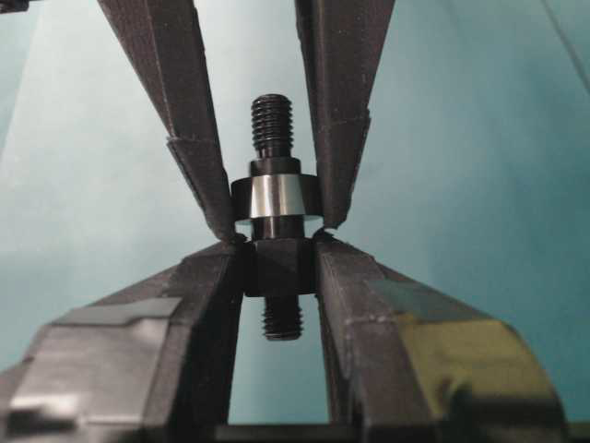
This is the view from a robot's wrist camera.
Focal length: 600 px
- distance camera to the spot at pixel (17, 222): 321mm
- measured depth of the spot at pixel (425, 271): 266mm
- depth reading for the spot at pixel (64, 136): 350mm
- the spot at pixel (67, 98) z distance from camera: 368mm
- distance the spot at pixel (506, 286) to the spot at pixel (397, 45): 159mm
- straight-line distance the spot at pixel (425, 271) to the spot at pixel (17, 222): 213mm
